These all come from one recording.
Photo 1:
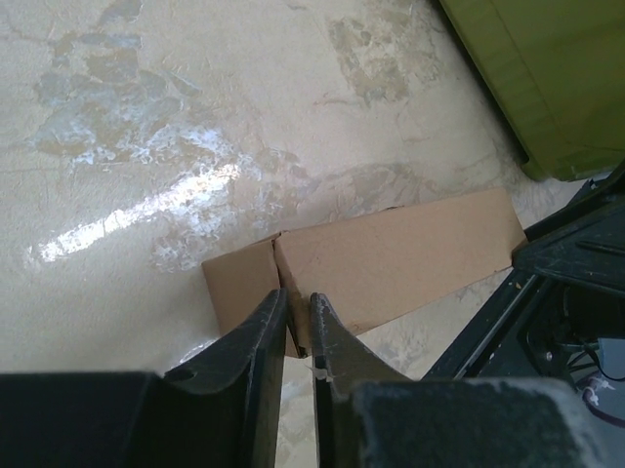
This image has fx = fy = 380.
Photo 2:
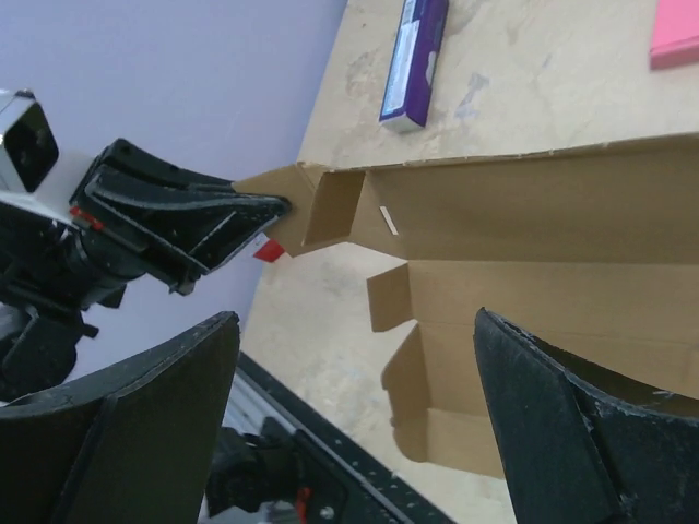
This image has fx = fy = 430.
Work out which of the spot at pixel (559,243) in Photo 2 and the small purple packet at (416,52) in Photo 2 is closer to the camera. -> the spot at pixel (559,243) in Photo 2
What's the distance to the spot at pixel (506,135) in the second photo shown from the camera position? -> 46.0 centimetres
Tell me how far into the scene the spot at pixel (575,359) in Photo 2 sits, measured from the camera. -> 9.9 centimetres
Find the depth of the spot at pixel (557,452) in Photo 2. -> 8.7 centimetres
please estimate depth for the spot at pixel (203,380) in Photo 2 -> 11.6 centimetres
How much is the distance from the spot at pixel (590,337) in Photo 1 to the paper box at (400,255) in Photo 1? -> 35.5 centimetres
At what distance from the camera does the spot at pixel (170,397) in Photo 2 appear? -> 9.6 centimetres
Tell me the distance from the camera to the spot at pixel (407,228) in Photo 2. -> 27.5 centimetres
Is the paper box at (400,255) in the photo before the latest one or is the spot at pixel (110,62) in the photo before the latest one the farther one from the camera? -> the spot at pixel (110,62) in the photo before the latest one
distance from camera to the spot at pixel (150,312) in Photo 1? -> 20.9 centimetres
